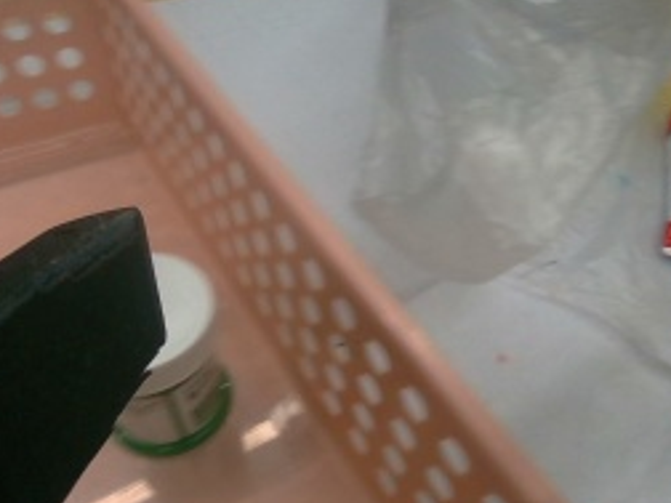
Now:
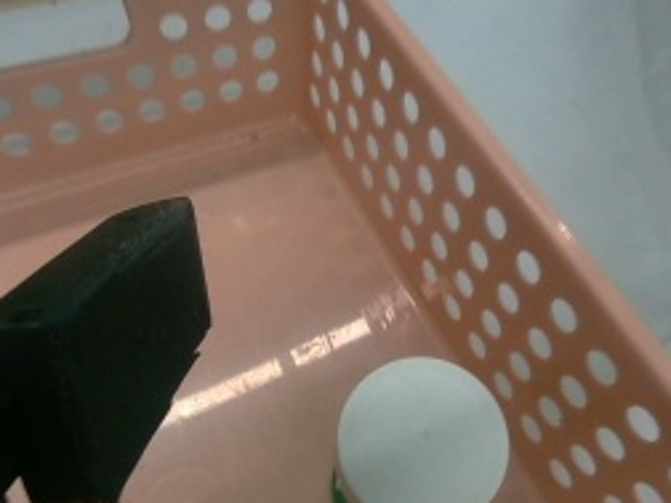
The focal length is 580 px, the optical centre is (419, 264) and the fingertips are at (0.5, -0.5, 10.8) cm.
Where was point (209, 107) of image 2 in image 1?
[25, 113]
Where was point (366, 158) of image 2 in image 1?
[169, 154]
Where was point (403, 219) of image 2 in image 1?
[196, 199]
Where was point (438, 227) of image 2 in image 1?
[220, 206]
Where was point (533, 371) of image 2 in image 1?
[292, 307]
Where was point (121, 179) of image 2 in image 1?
out of view
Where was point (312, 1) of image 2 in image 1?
[106, 17]
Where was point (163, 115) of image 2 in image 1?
out of view
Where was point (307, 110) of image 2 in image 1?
[123, 116]
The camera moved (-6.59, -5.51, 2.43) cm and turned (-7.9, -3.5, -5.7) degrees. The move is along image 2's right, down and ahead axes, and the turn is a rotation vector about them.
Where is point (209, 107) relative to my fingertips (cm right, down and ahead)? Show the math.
Match in image 1: (25, 113)
Lens distortion: small
Without the rotation = (25, 113) rotated by (7.9, 3.5, 5.7) degrees = (77, -6)
Disparity in x = 77 - 209 = -132 px
Pixels from centre = 77 - 419 = -342 px
Depth = (focal length × move right - pixels from centre × move ahead) / disparity = (580 × (-6.59) - (-342) × 2.43) / (-132) = (-3822.2 - (-831.06)) / (-132) = -2991.14 / (-132) = 22.7 cm
Right of the camera = (x - centre x) × depth / focal length = (209 - 419) × 22.7 / 580 = -8.2 cm
Down from the camera = (y - centre y) × depth / focal length = (107 - 264) × 22.7 / 580 = -6.1 cm
Offset = (right, down, depth) - fingertips = (-8.2, -6.1, 22.7) - (0.5, -0.5, 10.8) = (-8.7, -5.6, 11.9) cm
Between the fingers? no
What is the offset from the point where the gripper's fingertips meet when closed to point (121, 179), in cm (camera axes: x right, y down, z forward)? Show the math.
Match in image 1: out of view, so can't triangulate
Estimated depth ≈ 21.8 cm
Right of the camera = (x - centre x) × depth / focal length = (121 - 419) × 21.8 / 580 = -11.2 cm
Down from the camera = (y - centre y) × depth / focal length = (179 - 264) × 21.8 / 580 = -3.2 cm
Offset = (right, down, depth) - fingertips = (-11.2, -3.2, 21.8) - (0.5, -0.5, 10.8) = (-11.7, -2.7, 11.0) cm
Between the fingers? no
